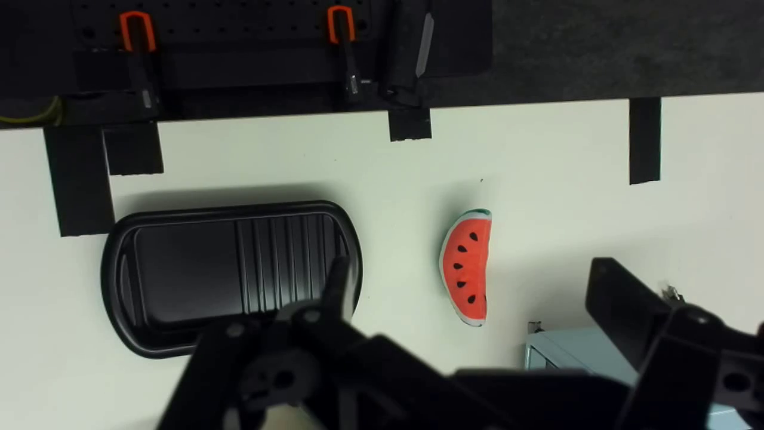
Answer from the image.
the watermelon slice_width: 0.051 m
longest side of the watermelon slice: 0.124 m
